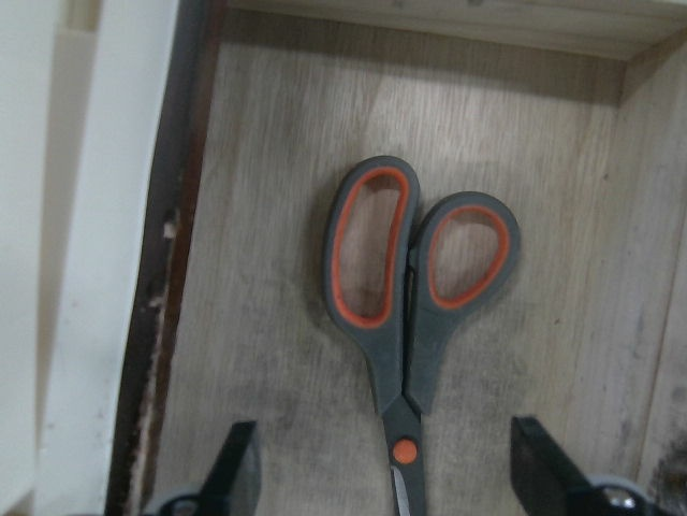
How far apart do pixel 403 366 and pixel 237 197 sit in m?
0.097

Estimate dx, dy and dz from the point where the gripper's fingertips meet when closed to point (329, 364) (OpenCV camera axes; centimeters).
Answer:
(-1.9, -1.3, 5.1)

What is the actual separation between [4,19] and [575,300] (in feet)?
0.684

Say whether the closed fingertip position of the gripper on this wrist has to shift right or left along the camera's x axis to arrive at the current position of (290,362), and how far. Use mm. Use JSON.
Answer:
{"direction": "left", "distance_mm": 35}

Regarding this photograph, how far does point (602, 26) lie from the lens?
0.170 meters

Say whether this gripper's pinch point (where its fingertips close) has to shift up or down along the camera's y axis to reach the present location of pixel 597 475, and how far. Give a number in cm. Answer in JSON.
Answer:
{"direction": "down", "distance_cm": 2.3}

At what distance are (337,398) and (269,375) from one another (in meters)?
0.030

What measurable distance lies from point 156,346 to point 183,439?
0.347ft

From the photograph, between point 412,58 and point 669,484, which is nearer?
point 669,484

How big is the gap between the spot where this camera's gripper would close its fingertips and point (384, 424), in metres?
0.048

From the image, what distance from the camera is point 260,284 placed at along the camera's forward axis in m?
0.208

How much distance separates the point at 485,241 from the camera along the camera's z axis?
208mm

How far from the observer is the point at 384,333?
20.1 centimetres

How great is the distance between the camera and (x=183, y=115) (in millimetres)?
121

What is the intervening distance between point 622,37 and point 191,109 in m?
0.152

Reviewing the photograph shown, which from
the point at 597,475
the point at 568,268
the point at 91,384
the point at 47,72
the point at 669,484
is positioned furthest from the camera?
the point at 568,268

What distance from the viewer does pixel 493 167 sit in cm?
20.4

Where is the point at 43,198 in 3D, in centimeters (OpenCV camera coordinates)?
(-5.4, -1.1, 8.9)

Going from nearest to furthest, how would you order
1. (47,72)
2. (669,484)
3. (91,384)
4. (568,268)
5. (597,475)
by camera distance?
(47,72) < (91,384) < (669,484) < (597,475) < (568,268)

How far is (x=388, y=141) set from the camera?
0.666 feet

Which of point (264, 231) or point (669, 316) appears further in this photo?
point (264, 231)

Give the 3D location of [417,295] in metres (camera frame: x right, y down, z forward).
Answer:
(0.029, 0.014, 0.199)

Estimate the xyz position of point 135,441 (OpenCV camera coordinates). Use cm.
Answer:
(-5.4, 4.7, 12.8)

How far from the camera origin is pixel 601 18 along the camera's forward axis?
164 mm

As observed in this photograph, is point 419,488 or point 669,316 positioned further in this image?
point 419,488

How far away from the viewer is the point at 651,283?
0.583 ft
